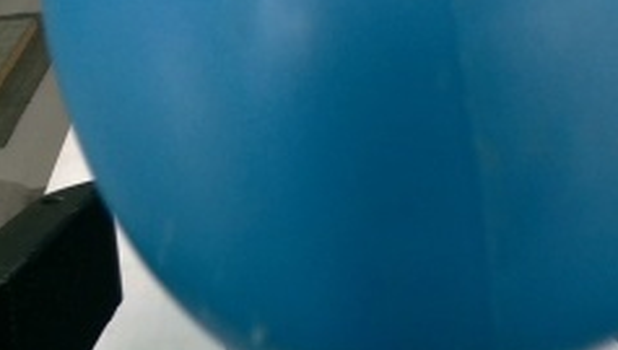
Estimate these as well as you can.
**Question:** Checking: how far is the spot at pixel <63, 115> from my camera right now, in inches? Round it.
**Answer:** 54 in.

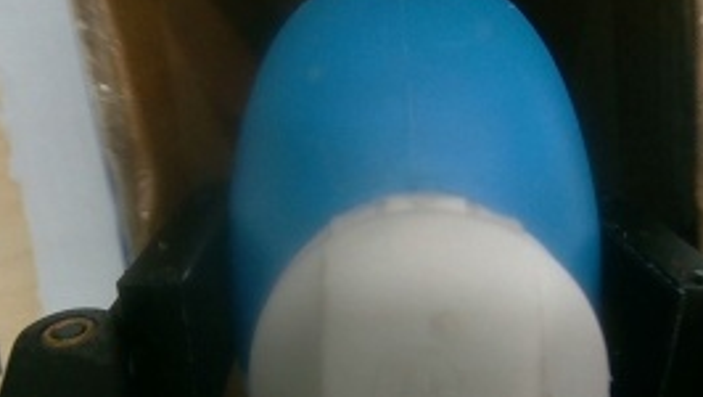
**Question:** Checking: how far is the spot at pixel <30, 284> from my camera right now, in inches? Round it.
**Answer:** 12 in.

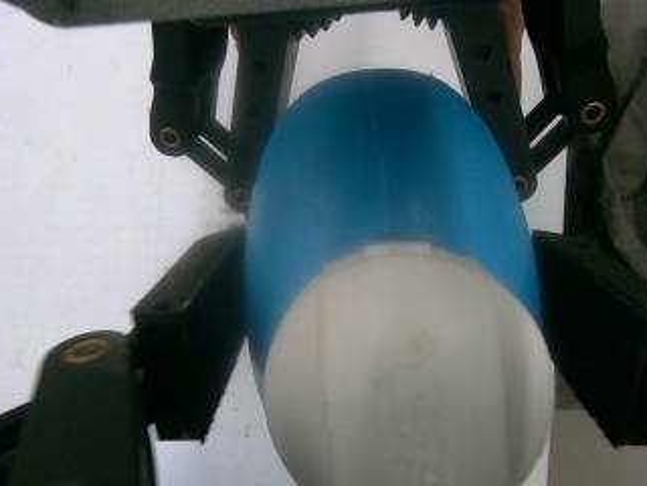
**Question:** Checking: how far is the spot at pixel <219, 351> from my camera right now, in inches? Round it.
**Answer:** 4 in.

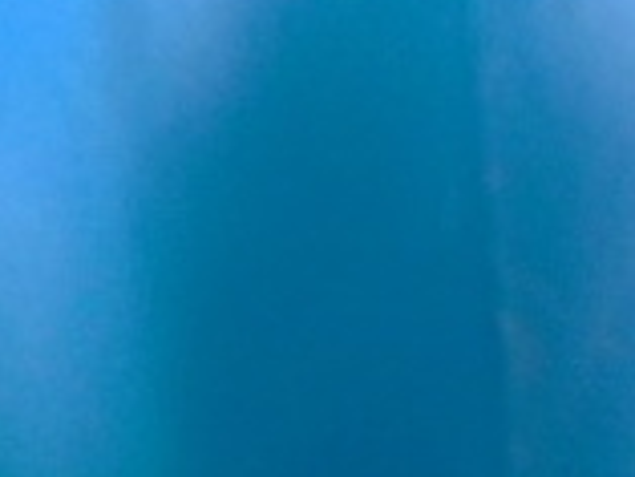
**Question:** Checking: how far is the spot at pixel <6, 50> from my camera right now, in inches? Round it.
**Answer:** 2 in.

